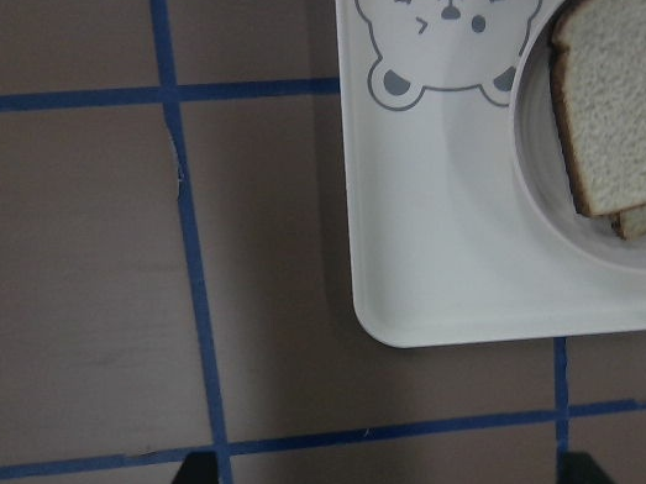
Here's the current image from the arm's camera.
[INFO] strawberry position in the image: not found
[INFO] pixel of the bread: (645,112)
